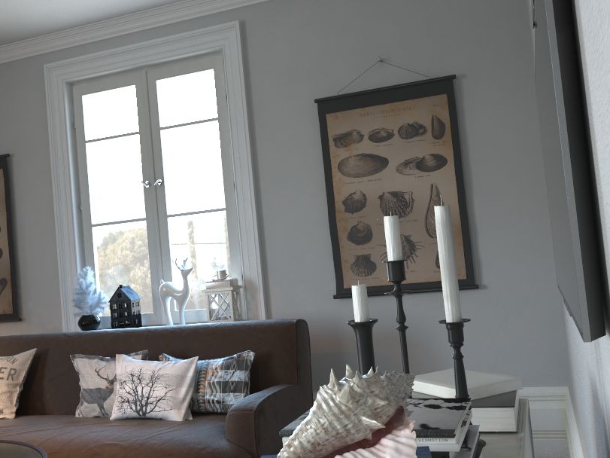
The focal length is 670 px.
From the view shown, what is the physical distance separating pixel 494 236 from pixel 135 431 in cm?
202

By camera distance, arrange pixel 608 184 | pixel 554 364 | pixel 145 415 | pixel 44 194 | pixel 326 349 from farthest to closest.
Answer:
pixel 44 194 > pixel 326 349 > pixel 554 364 > pixel 145 415 > pixel 608 184

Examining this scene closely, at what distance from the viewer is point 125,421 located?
310 centimetres

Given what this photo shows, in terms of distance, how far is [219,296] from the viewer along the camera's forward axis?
384 centimetres

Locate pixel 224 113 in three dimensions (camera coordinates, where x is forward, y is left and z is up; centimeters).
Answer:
(406, 49, 71)

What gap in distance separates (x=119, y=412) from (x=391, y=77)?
224 centimetres

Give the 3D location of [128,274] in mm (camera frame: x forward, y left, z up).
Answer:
(4280, 1138, -293)

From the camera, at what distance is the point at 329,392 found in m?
0.87

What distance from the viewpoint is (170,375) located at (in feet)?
10.1

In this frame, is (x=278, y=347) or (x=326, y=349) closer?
(x=278, y=347)

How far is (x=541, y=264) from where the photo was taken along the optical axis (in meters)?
3.43

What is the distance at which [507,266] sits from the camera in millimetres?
3485

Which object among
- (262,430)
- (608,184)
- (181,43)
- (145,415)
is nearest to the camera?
(608,184)

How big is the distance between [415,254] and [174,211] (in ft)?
5.06

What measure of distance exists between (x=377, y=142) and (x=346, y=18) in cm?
75

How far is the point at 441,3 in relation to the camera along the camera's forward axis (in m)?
3.61

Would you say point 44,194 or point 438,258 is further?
point 44,194

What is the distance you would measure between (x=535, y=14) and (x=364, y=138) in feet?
7.80

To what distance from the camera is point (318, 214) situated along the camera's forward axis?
3818 millimetres

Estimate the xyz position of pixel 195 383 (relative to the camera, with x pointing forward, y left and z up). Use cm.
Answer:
(313, 52, -72)

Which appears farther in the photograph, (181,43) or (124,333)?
(181,43)

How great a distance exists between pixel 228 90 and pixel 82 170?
118 cm

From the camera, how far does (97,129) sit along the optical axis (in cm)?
437
